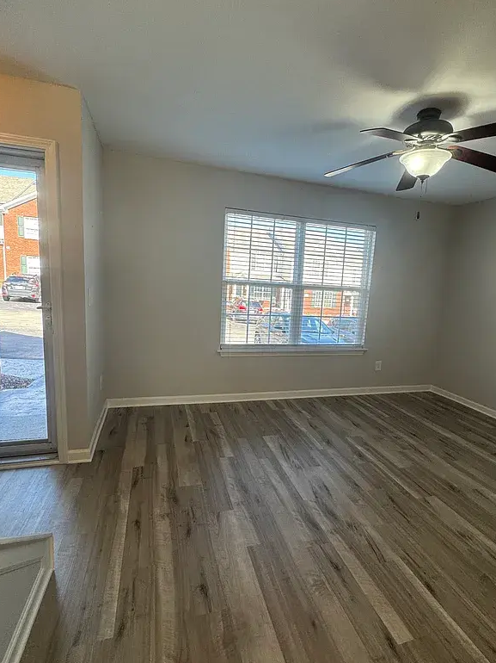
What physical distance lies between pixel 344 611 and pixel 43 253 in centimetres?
270

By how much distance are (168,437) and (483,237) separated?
4.29m

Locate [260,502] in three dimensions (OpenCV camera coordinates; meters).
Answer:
(0.09, 1.11, 2.13)

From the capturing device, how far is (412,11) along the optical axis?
4.36ft

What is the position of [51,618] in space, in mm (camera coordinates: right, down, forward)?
(-787, 1159, 1375)

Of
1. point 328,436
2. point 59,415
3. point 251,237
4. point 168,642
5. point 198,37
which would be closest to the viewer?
point 168,642

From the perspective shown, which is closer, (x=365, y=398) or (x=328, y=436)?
(x=328, y=436)

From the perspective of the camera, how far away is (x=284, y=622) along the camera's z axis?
1.36 meters

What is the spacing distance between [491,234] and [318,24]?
3563 mm

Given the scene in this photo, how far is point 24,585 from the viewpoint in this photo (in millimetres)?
1332

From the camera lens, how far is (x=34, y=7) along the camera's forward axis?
1.53m

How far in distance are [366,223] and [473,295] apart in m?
1.65

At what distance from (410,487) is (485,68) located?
2547 millimetres

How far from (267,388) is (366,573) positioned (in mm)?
2482

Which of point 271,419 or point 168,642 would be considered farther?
point 271,419

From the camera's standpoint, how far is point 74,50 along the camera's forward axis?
1.82 meters

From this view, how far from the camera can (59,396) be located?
247 cm

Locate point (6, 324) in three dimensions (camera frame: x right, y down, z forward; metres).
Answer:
(-1.91, -0.05, 2.77)

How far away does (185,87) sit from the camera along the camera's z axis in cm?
204

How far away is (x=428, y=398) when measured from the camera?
4.29 meters

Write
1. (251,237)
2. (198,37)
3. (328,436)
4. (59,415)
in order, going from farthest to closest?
(251,237), (328,436), (59,415), (198,37)

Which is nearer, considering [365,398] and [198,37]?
[198,37]

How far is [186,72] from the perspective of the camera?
1899mm
